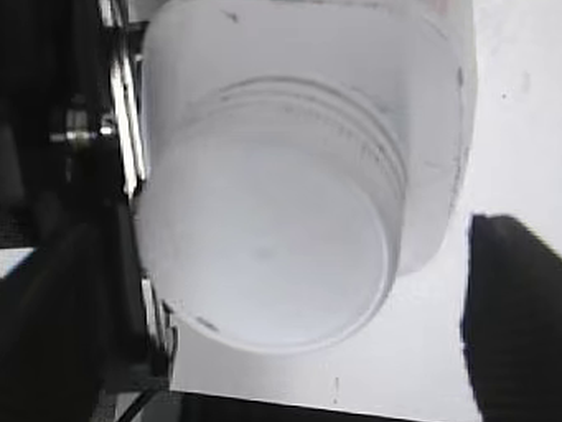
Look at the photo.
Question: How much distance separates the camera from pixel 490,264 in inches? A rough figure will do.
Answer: Pixel 490,264 sits about 4 in away.

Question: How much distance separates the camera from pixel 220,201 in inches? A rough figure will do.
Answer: Pixel 220,201 sits about 4 in away.

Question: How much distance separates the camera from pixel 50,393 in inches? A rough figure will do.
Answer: Pixel 50,393 sits about 4 in away.

